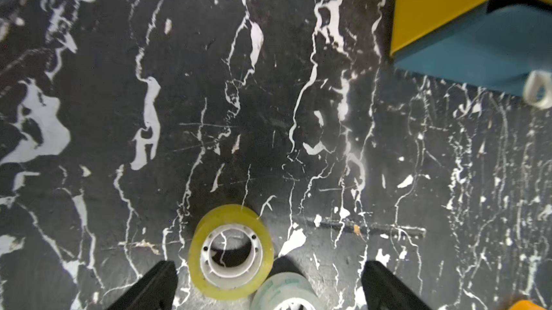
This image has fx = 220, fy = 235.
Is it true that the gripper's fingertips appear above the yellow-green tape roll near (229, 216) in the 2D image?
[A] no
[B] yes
A
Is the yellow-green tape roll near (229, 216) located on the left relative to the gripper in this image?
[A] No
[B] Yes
B
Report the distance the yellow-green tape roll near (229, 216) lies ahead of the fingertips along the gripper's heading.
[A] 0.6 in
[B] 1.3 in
B
